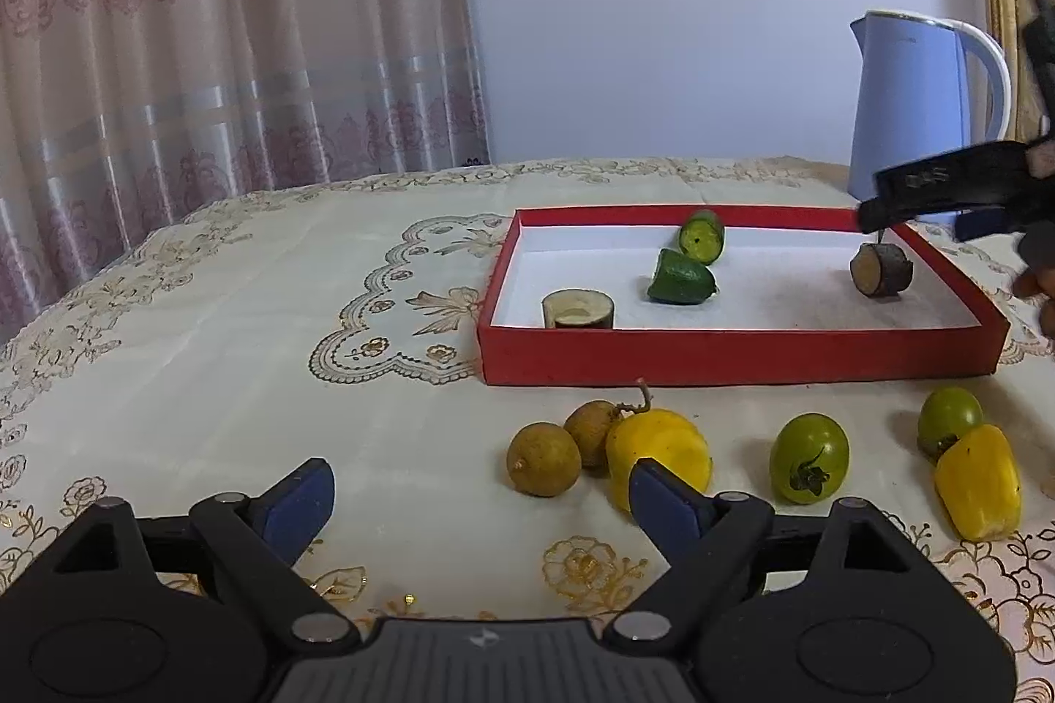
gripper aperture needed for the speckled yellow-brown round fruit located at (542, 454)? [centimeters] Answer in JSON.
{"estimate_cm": 2.8}
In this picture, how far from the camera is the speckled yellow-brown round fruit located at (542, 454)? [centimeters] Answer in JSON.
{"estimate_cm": 19.6}
